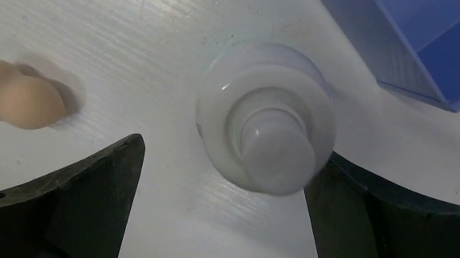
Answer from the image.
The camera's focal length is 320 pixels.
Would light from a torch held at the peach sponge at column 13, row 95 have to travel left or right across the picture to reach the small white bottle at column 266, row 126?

right

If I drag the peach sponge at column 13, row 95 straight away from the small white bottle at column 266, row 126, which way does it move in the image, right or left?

left

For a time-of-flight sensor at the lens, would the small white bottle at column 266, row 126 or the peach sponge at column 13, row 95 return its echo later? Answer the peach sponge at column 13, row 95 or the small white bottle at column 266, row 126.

the peach sponge

